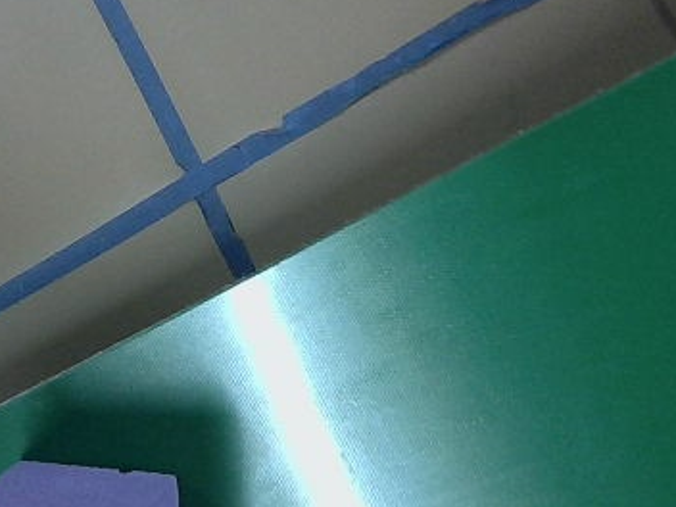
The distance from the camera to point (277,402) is 0.269 m.
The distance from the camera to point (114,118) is 0.347 m.
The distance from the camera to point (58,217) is 0.364 m.
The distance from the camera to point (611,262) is 0.232 m.
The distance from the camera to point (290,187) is 0.328 m.
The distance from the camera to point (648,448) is 0.240 m.
